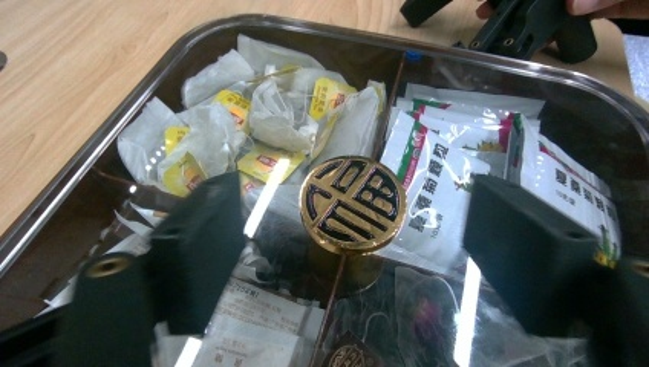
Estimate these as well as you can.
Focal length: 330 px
the metal tray at (x=92, y=153) vs the point at (x=357, y=83) closest: the metal tray at (x=92, y=153)
farthest of the point at (x=300, y=107) and the gold-and-black knob at (x=352, y=204): the point at (x=300, y=107)
estimated depth of the point at (x=156, y=129): 17.0 cm
estimated depth of the point at (x=539, y=113): 19.1 cm
distance from the gold-and-black knob at (x=352, y=204) to the point at (x=539, y=113): 15.5 cm
sensor-to-point at (x=123, y=42) distance: 29.2 cm
the point at (x=492, y=234) distance to camera: 8.9 cm
the point at (x=153, y=172) camera distance: 15.5 cm
